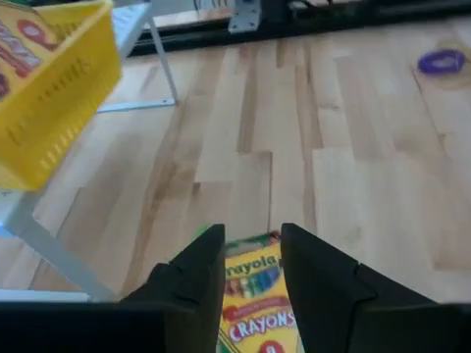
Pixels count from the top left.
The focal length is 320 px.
To get to the yellow basket at [5, 153], what vertical direction in the photo does the face-up crayon box at [258, 324] need to move in?
Answer:
up
Horizontally in the photo, is the path from the face-up crayon box at [258, 324] to the yellow basket at [5, 153] to the right or to the left?
Answer:
left
